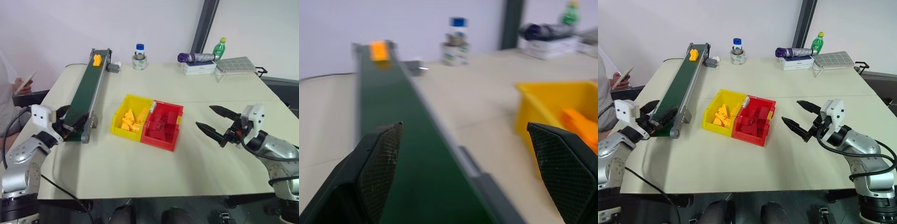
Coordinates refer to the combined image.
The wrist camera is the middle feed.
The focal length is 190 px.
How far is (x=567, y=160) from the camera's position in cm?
6.9

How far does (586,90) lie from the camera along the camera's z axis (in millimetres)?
281

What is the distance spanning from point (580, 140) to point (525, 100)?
190 mm

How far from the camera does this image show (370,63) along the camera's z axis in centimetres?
38.2

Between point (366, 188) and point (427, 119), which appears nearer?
point (366, 188)

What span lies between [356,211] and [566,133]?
85mm

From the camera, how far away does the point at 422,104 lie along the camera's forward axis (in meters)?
0.231

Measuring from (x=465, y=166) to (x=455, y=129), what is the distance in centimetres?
16.3

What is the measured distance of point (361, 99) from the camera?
0.245 metres

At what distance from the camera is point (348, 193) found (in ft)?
0.188

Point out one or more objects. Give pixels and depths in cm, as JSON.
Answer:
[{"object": "block", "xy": [379, 50], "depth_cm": 43.0}]

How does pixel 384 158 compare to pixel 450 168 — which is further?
pixel 450 168

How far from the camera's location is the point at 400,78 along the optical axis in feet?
1.008

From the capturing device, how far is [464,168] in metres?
0.145

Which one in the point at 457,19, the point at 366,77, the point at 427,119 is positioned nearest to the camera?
the point at 427,119

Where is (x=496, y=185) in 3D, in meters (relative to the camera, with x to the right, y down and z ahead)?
(0.034, 0.053, 0.133)

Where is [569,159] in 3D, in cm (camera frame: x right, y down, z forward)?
(4.5, 1.8, 6.7)

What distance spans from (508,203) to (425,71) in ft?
1.561
